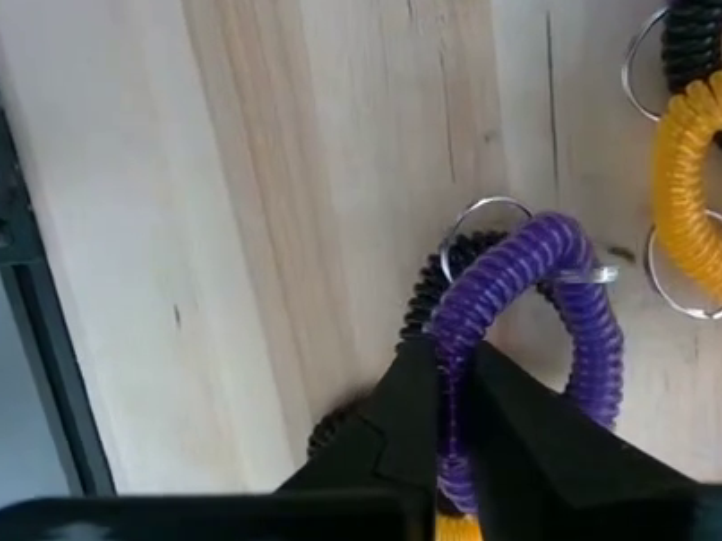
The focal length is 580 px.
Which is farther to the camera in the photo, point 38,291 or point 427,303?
point 38,291

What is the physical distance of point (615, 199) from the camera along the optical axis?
0.124 metres

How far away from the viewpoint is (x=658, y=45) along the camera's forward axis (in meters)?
0.113

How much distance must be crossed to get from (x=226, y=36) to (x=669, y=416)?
0.140 meters

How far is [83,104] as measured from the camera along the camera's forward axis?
0.164 metres

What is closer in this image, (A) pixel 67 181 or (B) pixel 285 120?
(B) pixel 285 120

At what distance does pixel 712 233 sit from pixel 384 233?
0.237ft

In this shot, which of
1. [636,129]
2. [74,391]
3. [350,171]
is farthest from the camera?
[74,391]

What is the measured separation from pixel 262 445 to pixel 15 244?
0.315ft

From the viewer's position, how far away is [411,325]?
0.136 metres

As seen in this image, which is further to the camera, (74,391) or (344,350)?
(74,391)

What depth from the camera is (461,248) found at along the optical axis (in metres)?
0.131

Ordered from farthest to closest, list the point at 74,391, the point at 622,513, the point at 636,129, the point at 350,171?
the point at 74,391 → the point at 350,171 → the point at 636,129 → the point at 622,513

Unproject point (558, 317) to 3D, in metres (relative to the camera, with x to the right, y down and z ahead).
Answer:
(0.046, 0.011, 0.133)

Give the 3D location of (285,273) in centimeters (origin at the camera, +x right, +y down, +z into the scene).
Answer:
(-2.0, 0.1, 15.7)

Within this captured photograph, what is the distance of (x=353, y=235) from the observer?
147 millimetres

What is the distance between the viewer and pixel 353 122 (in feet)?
0.458

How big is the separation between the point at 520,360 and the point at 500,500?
0.221ft

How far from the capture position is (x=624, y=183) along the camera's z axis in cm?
12.2

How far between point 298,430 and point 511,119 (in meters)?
0.104

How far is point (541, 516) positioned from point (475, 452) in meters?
0.028

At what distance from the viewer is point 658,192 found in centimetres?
11.0

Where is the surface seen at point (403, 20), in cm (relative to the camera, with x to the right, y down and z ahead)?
(1.0, -5.6, 12.9)
